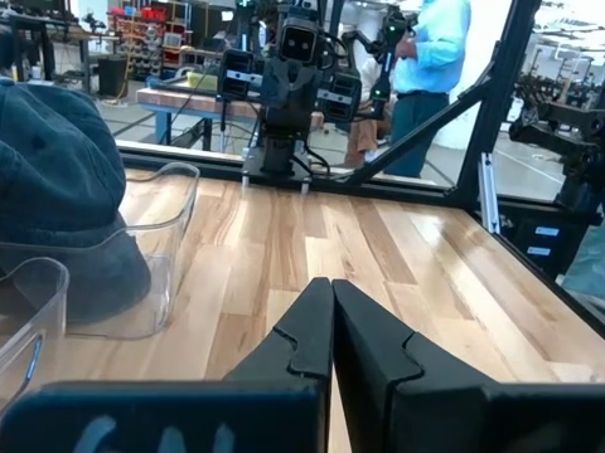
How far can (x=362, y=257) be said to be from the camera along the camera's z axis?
53.6 centimetres

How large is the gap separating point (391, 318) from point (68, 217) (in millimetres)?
305

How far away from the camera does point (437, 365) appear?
6.4 centimetres

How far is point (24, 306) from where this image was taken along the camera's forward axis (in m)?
0.328

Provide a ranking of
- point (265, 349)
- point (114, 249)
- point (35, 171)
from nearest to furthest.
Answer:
point (265, 349), point (35, 171), point (114, 249)

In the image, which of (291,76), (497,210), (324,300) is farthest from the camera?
(497,210)

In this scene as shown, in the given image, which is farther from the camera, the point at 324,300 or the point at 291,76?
the point at 291,76

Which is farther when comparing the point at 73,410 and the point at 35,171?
the point at 35,171

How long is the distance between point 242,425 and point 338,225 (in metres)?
0.599

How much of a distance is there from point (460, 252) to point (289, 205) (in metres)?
0.279

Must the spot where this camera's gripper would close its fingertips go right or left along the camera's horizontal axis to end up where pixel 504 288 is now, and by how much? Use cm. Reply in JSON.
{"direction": "right", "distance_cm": 24.1}

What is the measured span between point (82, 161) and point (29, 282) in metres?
0.103

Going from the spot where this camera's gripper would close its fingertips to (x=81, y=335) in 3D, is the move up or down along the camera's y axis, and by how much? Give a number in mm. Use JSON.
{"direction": "down", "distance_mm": 67}

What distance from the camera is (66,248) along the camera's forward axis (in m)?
0.311

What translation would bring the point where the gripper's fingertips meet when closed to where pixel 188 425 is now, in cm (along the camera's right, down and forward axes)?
(-1.9, -0.3, -7.5)

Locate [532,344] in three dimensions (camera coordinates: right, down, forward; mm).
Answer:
(228, 117, 401)

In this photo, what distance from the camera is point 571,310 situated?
0.485 m

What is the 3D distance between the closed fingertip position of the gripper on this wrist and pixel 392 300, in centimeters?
35.1

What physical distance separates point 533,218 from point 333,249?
1.622ft

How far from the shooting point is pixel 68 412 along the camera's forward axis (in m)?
0.033

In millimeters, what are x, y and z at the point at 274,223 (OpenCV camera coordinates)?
(-42, -5, 606)

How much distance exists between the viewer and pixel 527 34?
2.179ft

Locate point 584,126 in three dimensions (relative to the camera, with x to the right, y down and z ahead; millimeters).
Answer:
(538, -191, 776)

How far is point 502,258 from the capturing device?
1.983 feet

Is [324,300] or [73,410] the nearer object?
[73,410]

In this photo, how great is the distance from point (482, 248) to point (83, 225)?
547 millimetres

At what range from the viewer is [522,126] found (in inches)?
33.62
